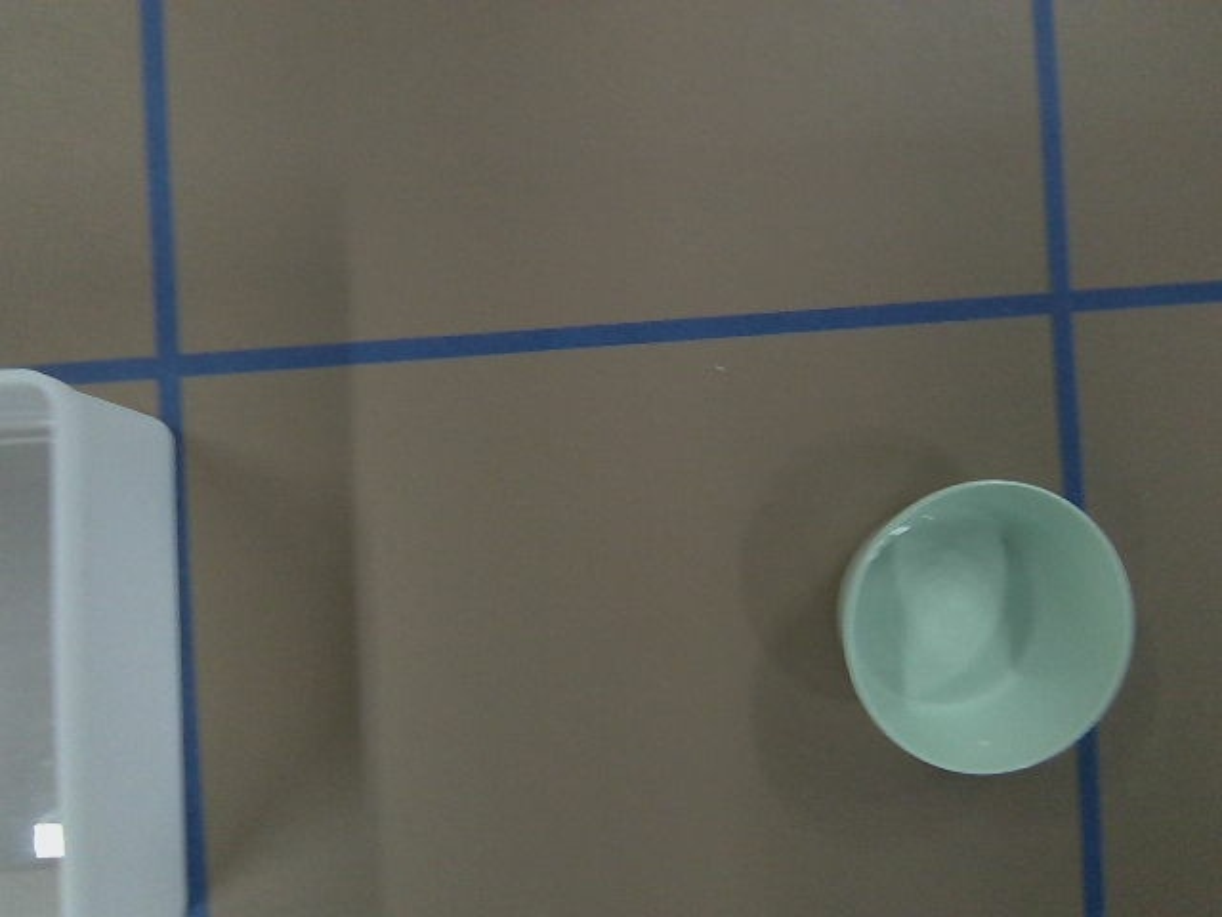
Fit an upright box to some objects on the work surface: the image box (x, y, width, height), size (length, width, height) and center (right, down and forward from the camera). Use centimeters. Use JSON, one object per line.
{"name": "light green cup", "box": [840, 480, 294, 294], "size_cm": [11.3, 11.0, 4.1], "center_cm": [15.6, 7.0, 37.9]}

